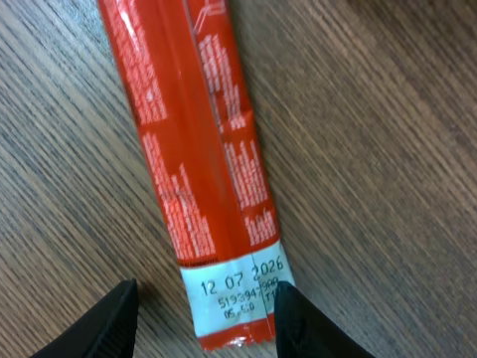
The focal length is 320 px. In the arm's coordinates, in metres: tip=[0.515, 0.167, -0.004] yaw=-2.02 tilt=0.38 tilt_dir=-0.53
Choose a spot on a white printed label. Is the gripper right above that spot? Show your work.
White printed label: at (232, 286)
Going straight down, the gripper lands at: (205, 296)
Gap right in the image ≈ 0.007 m
Gap up in the image ≈ 0.003 m
Image right, in the arm's axes = (cos(yaw), sin(yaw)) = (cos(-2.02), sin(-2.02)) = (-0.434, -0.901)
Image up, in the arm's axes = (-sin(yaw), cos(yaw)) = (0.901, -0.434)
Move = gap right × image right + gap up × image up = 0.007 × (-0.434, -0.901) + 0.003 × (0.901, -0.434) = (0.000, -0.008) m
New position = tip + move = (0.515, 0.167) + (0.000, -0.008) = (0.515, 0.159) m
Distance to move = √(0.000² + (-0.008)²) = 0.008 m
Lined up (within 0.02 m)? 0.008 < 0.02, so yes
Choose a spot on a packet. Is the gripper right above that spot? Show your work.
Packet: at (172, 40)
Going straight down, the gripper lands at: (205, 296)
Gap right in the image ≈ -0.010 m
Gap up in the image ≈ 0.073 m
Image right, in the arm's axes = (cos(yaw), sin(yaw)) = (cos(-2.02), sin(-2.02)) = (-0.434, -0.901)
Image up, in the arm's axes = (-sin(yaw), cos(yaw)) = (0.901, -0.434)
Move = gap right × image right + gap up × image up = -0.010 × (-0.434, -0.901) + 0.073 × (0.901, -0.434) = (0.070, -0.023) m
New position = tip + move = (0.515, 0.167) + (0.070, -0.023) = (0.585, 0.144) m
Distance to move = √(0.070² + (-0.023)²) = 0.074 m
Lined up (within 0.02 m)? 0.074 ≥ 0.02, so no
